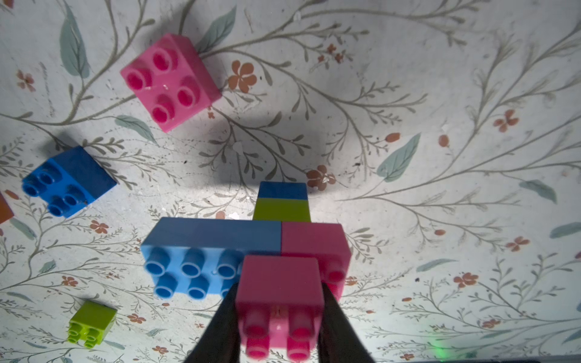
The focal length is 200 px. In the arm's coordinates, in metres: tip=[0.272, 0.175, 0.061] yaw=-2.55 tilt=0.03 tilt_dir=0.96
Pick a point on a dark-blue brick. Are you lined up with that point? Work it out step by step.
Dark-blue brick: at (67, 182)
Going straight down, the gripper lands at: (283, 293)
Gap right in the image ≈ -0.133 m
Gap up in the image ≈ 0.029 m
Image right, in the arm's axes = (cos(yaw), sin(yaw)) = (cos(-2.55), sin(-2.55)) = (-0.830, -0.558)
Image up, in the arm's axes = (-sin(yaw), cos(yaw)) = (0.558, -0.830)
Move = gap right × image right + gap up × image up = -0.133 × (-0.830, -0.558) + 0.029 × (0.558, -0.830) = (0.127, 0.050) m
Goal = tip + move = (0.272, 0.175) + (0.127, 0.050) = (0.399, 0.225) m
Distance to move = √(0.127² + 0.050²) = 0.136 m
Lined up (within 0.02 m)? 0.136 ≥ 0.02, so no
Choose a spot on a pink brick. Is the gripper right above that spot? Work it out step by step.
Pink brick: at (280, 283)
Going straight down, the gripper lands at: (283, 293)
Gap right in the image ≈ -0.001 m
Gap up in the image ≈ 0.018 m
Image right, in the arm's axes = (cos(yaw), sin(yaw)) = (cos(-2.55), sin(-2.55)) = (-0.830, -0.558)
Image up, in the arm's axes = (-sin(yaw), cos(yaw)) = (0.558, -0.830)
Move = gap right × image right + gap up × image up = -0.001 × (-0.830, -0.558) + 0.018 × (0.558, -0.830) = (0.011, -0.014) m
Goal = tip + move = (0.272, 0.175) + (0.011, -0.014) = (0.283, 0.161) m
Distance to move = √(0.011² + (-0.014)²) = 0.018 m
Lined up (within 0.02 m)? 0.018 < 0.02, so yes
